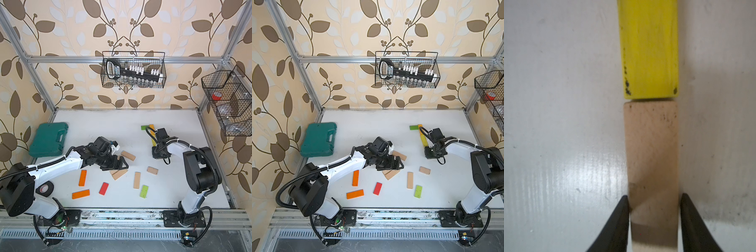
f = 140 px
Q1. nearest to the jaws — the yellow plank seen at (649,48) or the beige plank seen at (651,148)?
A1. the beige plank

